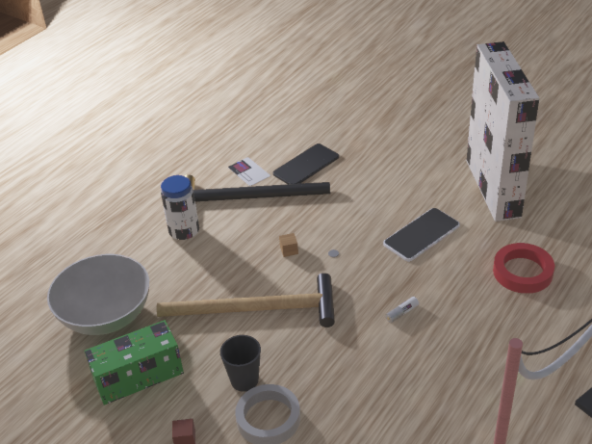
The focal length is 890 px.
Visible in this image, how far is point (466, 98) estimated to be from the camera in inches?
82.02

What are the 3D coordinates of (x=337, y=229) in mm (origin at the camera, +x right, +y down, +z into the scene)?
(82, 15, 1762)

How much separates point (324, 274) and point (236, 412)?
0.332 metres

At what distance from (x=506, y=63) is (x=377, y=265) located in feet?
1.480

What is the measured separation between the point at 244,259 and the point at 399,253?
296mm

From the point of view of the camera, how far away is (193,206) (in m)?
1.727

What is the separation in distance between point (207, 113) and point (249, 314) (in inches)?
25.84

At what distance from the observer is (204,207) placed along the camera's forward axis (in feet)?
6.020

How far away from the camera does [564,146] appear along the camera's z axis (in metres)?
1.924

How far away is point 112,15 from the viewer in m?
2.473

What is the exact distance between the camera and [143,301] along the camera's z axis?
5.117 feet

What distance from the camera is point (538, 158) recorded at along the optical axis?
1.899 meters

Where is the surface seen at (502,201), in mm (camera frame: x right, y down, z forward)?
(403, -39, 1721)

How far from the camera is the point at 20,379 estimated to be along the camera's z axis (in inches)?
59.88

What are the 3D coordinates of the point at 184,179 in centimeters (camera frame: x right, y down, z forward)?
(-21.3, -8.1, 171.0)

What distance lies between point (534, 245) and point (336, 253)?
1.230 ft

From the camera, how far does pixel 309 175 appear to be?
1885 millimetres
